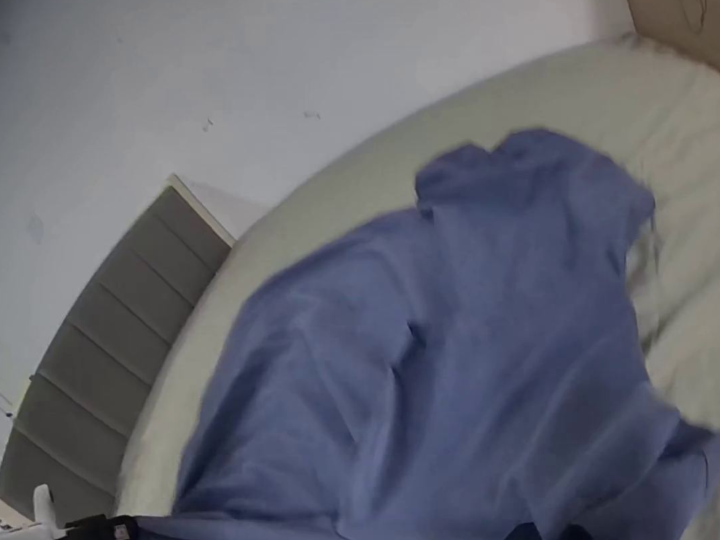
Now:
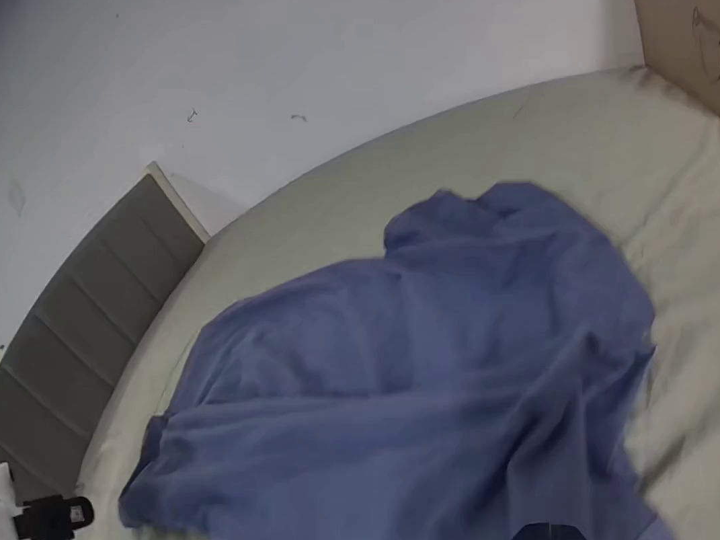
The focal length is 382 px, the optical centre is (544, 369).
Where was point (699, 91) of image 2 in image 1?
[686, 45]
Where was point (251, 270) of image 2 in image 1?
[282, 250]
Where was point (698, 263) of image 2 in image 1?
[691, 170]
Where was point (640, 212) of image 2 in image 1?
[637, 140]
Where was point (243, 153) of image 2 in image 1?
[260, 156]
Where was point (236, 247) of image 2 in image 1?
[263, 239]
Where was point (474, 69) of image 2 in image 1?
[474, 52]
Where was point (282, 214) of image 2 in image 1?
[305, 202]
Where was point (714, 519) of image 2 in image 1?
out of view
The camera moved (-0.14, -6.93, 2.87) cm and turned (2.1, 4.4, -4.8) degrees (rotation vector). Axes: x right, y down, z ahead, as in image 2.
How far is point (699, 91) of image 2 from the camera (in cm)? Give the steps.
Same point in image 1: (686, 45)
Lens distortion: too large to triangulate
Depth by eye ≈ 50.7 cm
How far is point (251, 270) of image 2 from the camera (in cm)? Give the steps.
Same point in image 1: (282, 250)
Lens distortion: too large to triangulate
Depth by eye ≈ 53.4 cm
